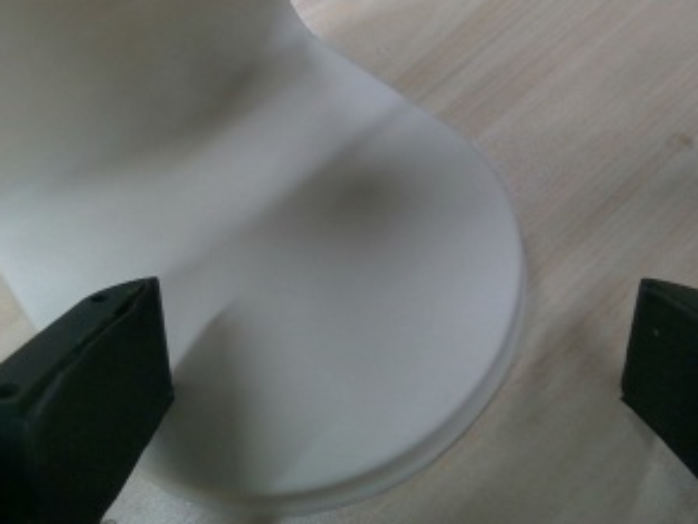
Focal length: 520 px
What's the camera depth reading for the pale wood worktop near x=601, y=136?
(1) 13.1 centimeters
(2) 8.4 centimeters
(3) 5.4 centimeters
(1)
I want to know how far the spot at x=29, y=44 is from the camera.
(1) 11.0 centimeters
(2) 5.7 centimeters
(1)
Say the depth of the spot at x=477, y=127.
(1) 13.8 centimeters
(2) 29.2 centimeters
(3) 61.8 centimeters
(1)
